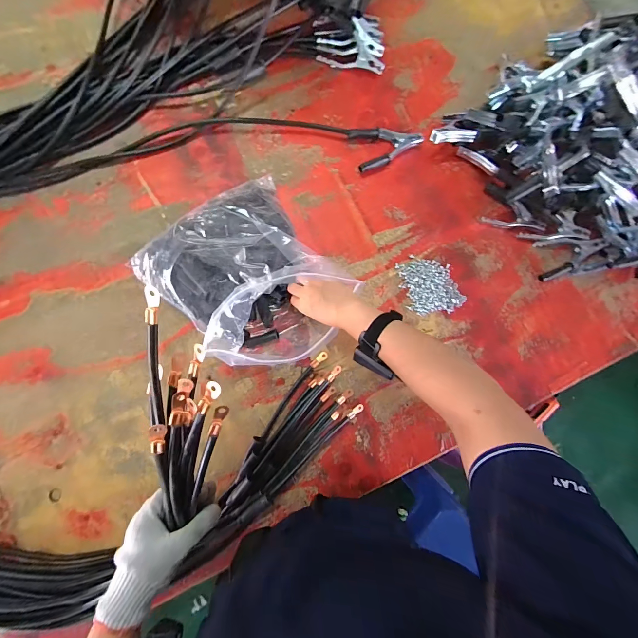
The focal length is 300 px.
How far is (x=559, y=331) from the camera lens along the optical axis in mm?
624

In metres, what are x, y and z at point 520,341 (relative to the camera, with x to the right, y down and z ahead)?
(0.411, 0.046, 0.621)

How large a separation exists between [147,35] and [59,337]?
0.58 m

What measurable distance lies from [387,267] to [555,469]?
1.412ft

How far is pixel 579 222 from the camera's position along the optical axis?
630 millimetres

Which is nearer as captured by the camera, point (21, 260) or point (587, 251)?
point (21, 260)

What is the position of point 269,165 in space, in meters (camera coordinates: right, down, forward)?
(-0.099, -0.304, 0.601)

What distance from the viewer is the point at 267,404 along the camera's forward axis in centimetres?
55.8

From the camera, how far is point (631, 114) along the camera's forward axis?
48.4 cm

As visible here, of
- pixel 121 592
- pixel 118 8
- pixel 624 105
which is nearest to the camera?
pixel 121 592

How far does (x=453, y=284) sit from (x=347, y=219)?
0.25m

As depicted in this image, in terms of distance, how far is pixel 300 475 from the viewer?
55.4 centimetres

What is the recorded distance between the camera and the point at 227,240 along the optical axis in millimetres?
470

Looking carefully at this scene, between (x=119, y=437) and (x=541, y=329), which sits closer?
(x=119, y=437)

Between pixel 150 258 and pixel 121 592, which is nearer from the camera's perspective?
pixel 121 592

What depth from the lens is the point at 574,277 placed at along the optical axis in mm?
643

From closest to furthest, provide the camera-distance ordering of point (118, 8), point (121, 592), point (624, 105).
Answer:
point (121, 592) < point (624, 105) < point (118, 8)

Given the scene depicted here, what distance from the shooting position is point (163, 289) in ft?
1.64

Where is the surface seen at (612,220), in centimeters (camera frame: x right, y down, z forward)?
(58.5, -19.5, 60.5)

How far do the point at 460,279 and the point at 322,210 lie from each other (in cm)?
31.4

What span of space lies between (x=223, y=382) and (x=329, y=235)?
344 mm

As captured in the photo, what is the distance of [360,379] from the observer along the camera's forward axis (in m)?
0.58

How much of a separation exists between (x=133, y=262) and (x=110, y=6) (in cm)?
50.5
